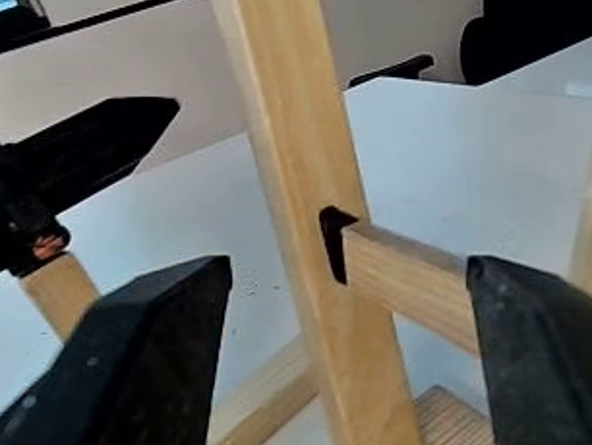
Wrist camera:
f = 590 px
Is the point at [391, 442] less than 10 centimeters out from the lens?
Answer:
no
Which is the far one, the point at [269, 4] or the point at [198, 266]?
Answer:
point at [269, 4]
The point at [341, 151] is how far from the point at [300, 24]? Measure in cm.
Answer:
4.7
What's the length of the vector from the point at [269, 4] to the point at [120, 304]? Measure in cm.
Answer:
15.0
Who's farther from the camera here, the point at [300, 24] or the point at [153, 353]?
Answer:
point at [300, 24]
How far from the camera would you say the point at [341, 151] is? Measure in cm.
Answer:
22.0
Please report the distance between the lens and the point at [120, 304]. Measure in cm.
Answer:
8.2
